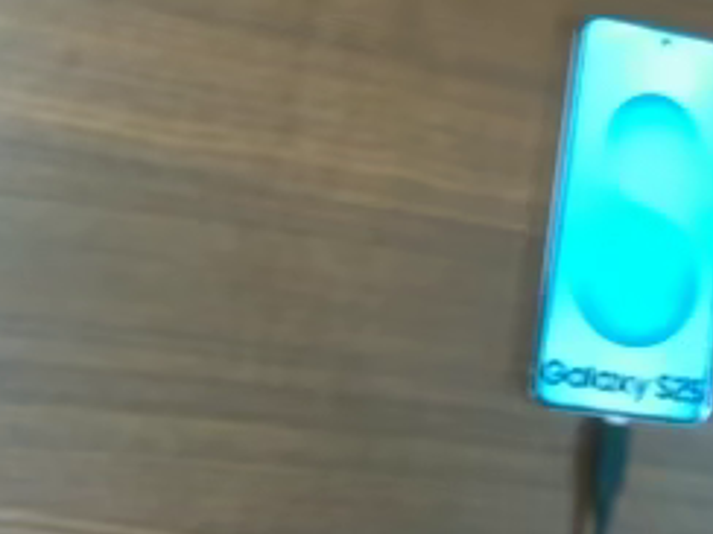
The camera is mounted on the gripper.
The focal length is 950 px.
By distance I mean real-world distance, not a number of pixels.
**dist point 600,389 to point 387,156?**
approx. 0.115 m

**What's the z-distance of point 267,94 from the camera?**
approx. 0.329 m

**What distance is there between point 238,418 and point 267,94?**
approx. 0.111 m

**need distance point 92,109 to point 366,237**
approx. 0.103 m

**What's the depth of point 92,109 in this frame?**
approx. 0.317 m

